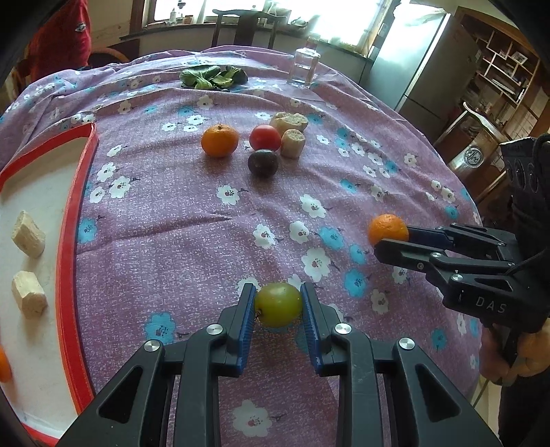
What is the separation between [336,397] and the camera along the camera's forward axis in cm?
10.4

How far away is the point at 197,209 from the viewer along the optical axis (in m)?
0.156

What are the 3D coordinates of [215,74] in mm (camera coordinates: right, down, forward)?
(-115, -292, 289)

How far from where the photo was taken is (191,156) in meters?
0.186

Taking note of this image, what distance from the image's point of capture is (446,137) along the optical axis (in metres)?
0.702

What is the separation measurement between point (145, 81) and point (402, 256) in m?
0.487

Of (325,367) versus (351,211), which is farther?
(351,211)

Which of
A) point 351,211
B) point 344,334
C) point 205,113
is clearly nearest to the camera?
point 344,334

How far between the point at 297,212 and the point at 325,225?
0.026 m

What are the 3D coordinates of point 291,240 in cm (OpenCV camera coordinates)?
(1.0, 0.4, 16.2)

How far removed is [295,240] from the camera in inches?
6.41

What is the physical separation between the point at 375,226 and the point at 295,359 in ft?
0.376

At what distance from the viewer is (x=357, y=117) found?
1.109ft

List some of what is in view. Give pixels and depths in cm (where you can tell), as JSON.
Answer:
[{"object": "red-rimmed white tray", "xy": [70, 220]}, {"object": "small green fruit", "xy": [277, 303], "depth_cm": 10.6}, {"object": "red tomato", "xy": [265, 138], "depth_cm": 19.5}, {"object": "dark plum", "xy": [263, 162], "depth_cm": 17.9}, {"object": "glass bottle", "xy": [304, 67]}]

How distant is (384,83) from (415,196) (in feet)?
5.013

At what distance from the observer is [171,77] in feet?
0.952

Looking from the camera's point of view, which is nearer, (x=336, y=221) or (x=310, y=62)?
(x=336, y=221)

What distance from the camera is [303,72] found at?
352 mm
